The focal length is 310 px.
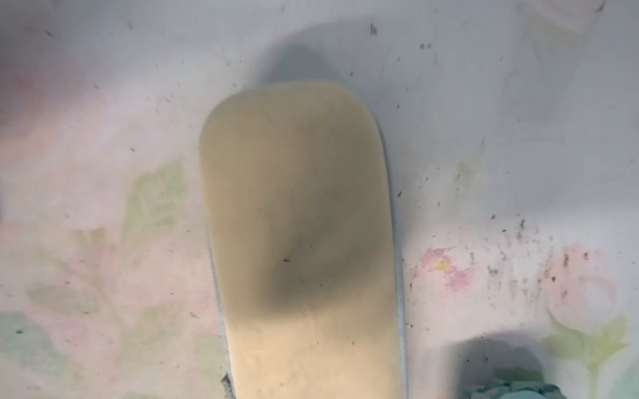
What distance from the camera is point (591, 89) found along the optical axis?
0.153 metres

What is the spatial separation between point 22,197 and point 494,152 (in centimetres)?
26.4

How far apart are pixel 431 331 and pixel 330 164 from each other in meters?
0.104

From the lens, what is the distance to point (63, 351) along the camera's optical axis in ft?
0.626

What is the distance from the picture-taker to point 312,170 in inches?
4.84

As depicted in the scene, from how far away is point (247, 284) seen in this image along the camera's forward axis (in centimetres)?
12.0

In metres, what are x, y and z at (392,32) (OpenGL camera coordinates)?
(0.036, 0.075, -0.164)

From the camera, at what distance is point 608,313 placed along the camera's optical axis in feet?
0.495

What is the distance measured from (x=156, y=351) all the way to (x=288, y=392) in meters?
0.106

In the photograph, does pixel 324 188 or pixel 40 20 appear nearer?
pixel 324 188

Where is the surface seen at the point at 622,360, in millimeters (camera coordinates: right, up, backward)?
(156, -77, -150)

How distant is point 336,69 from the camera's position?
0.550ft

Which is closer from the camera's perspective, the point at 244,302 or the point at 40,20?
the point at 244,302

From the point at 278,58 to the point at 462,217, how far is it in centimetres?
12.1

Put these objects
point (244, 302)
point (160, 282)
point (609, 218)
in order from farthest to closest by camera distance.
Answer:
point (160, 282) → point (609, 218) → point (244, 302)

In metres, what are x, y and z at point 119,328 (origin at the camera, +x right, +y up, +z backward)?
(-0.120, -0.073, -0.186)

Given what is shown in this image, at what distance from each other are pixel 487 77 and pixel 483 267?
0.088m

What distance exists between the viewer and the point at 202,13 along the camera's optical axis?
176 mm

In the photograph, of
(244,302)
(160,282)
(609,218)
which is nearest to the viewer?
(244,302)

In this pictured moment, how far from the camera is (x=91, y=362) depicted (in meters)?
0.188

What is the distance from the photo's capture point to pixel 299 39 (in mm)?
170

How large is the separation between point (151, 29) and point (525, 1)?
0.610 ft

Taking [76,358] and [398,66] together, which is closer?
[398,66]
